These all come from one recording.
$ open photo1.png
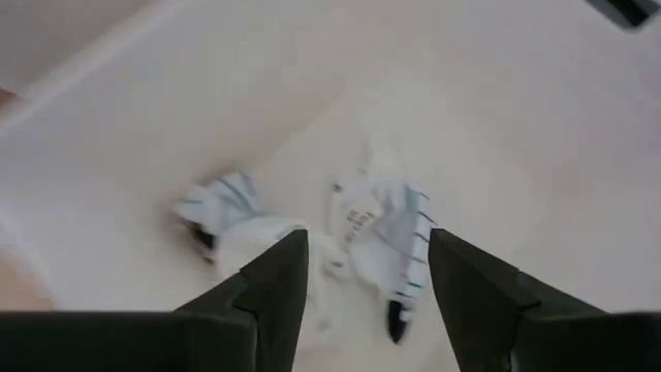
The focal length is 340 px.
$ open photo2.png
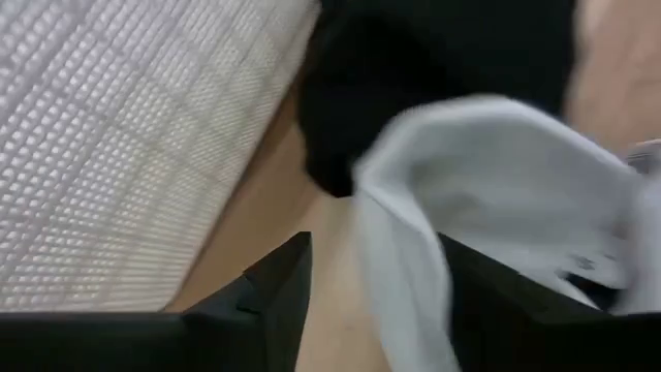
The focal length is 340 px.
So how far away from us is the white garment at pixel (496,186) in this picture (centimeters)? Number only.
10.4

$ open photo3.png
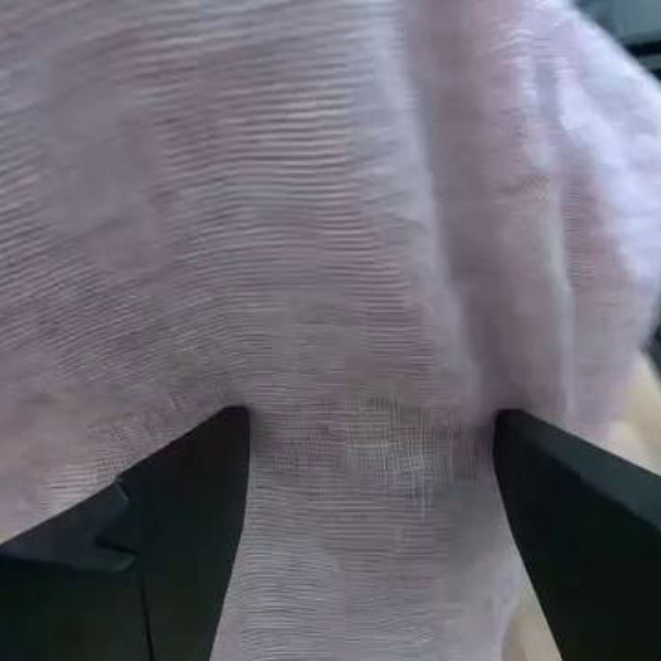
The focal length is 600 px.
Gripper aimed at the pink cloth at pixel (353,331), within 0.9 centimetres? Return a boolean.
false

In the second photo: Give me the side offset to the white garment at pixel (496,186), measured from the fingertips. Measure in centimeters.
right by 4.1

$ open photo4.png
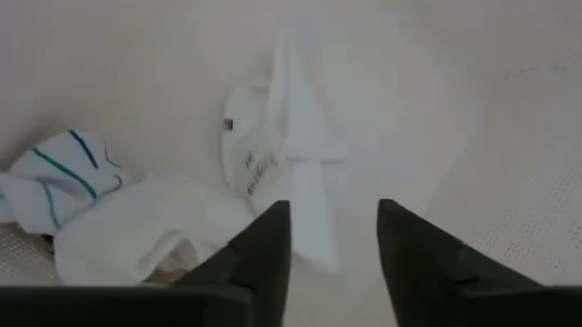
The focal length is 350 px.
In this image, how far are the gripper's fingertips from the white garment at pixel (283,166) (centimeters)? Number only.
15.9

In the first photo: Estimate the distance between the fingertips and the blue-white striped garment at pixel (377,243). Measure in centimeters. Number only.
23.2

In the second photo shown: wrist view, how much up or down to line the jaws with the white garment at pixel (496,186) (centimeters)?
up by 2.1

